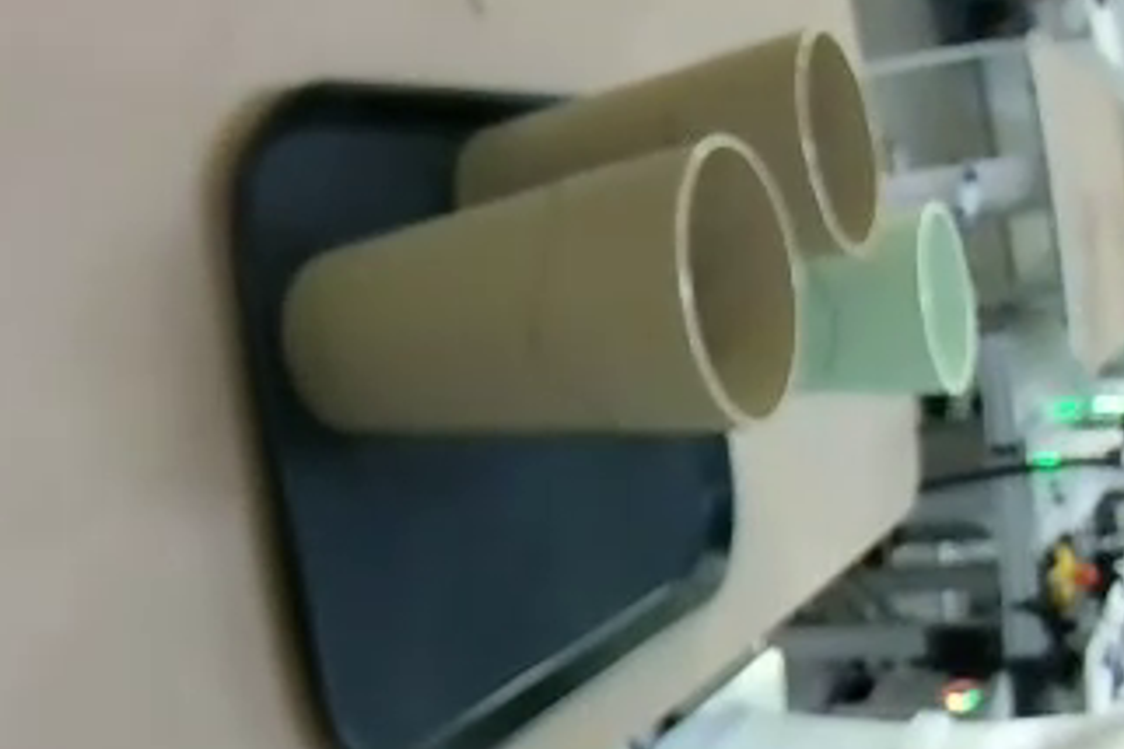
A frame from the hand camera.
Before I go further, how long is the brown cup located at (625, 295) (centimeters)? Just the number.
17.0
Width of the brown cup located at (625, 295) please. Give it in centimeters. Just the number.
7.2
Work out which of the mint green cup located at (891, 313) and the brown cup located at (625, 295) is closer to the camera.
brown cup
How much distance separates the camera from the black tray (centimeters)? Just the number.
50.7
